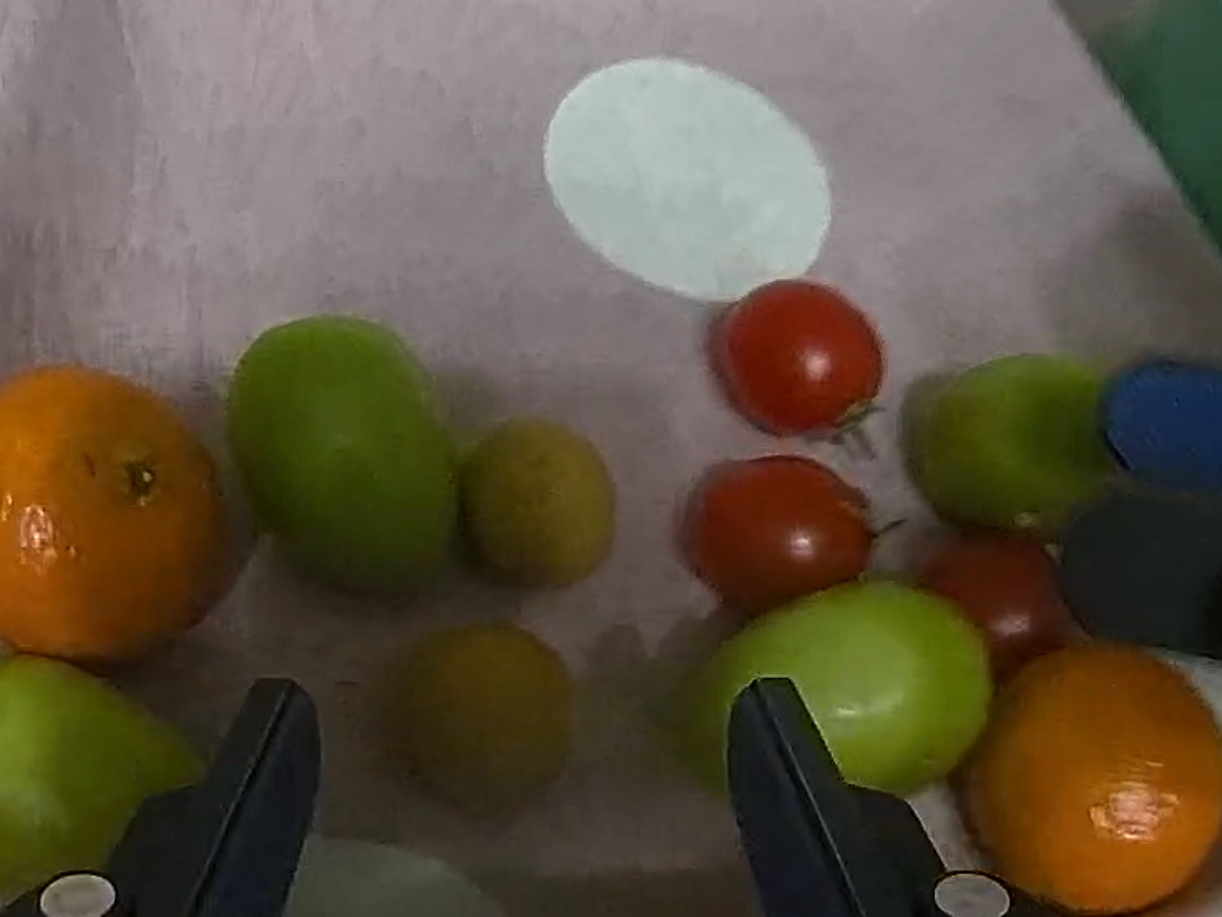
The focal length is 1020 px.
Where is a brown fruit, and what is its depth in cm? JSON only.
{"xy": [480, 708], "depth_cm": 14.3}
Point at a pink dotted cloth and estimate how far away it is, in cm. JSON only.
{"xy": [372, 2], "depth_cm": 23.1}
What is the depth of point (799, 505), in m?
0.166
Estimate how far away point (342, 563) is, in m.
0.156
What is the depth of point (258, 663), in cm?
15.7
